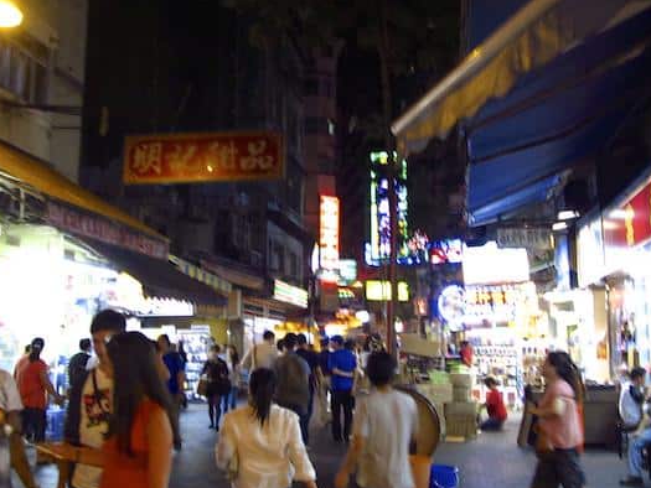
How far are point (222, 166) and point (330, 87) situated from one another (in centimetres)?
3806

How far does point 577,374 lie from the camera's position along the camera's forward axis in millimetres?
8163

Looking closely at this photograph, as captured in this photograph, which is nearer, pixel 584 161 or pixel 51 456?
pixel 51 456

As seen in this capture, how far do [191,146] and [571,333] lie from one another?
11.5 m

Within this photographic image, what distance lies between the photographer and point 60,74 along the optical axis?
50.3ft

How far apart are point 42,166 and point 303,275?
2879cm

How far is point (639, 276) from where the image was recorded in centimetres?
1242

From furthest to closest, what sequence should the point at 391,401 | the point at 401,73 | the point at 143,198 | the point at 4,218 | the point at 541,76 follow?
the point at 143,198 → the point at 401,73 → the point at 4,218 → the point at 541,76 → the point at 391,401

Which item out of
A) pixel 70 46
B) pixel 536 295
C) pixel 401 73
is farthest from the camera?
pixel 536 295

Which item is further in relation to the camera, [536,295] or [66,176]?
[536,295]

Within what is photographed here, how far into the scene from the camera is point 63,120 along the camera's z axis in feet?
50.5

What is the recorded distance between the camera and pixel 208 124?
80.6 ft

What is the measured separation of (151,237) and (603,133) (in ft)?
24.8

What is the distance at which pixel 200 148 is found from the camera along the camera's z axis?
43.2 feet

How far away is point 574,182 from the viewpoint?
15003 mm

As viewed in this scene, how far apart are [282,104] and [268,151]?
23.7m

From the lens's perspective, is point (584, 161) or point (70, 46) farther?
point (70, 46)

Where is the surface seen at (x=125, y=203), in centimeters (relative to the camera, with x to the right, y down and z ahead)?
(-509, -103, 1950)

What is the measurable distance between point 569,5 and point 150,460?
3261 mm

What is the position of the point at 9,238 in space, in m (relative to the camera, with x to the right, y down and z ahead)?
(-5.25, -0.09, 12.64)

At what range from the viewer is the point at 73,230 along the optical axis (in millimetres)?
10216

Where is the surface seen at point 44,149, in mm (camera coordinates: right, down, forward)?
(-5453, -1838, 14795)

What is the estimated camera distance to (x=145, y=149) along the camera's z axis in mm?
13502
